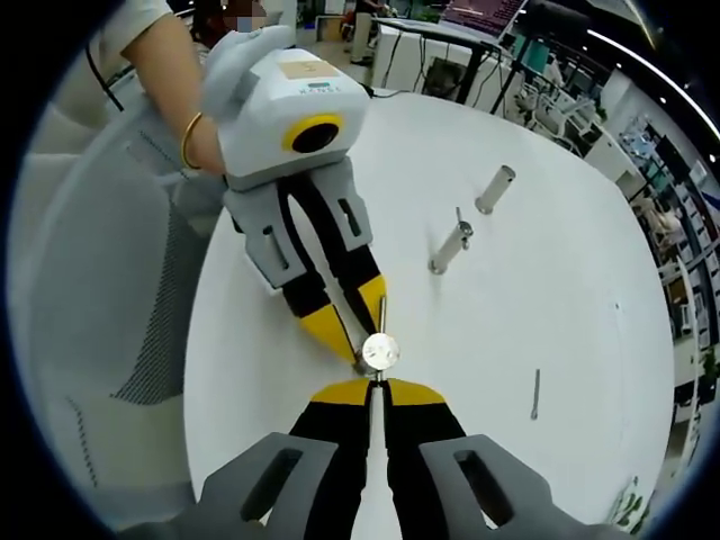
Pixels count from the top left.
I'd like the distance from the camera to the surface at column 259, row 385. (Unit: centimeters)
15.5cm

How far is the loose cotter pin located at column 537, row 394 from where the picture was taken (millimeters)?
173mm

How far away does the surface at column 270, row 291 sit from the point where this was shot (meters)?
0.194m

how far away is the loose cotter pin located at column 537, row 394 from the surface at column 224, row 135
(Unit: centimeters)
30.8cm

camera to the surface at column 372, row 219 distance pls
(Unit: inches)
9.1in

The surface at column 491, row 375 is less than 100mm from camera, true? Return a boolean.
false

